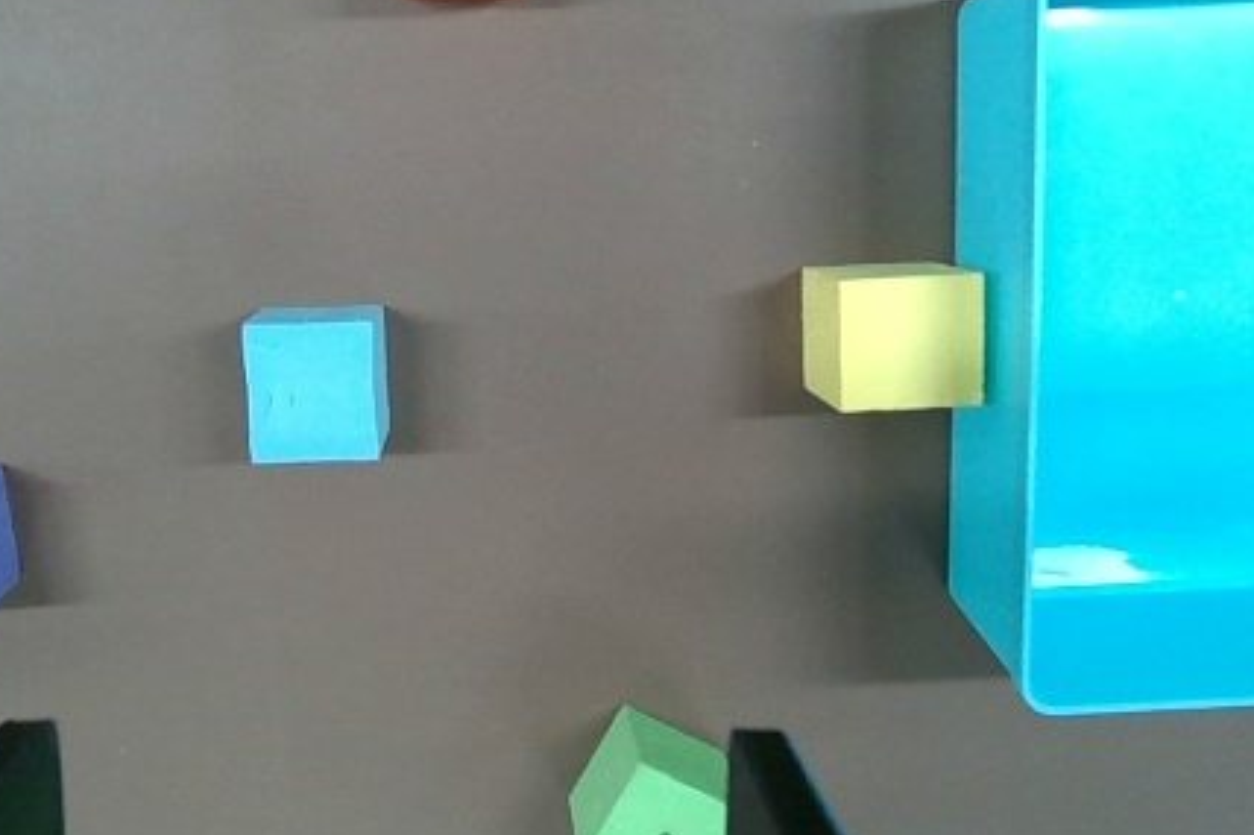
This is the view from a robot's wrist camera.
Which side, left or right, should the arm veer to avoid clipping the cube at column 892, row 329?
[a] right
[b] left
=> [b] left
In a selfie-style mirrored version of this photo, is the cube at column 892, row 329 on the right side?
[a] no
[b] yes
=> [a] no
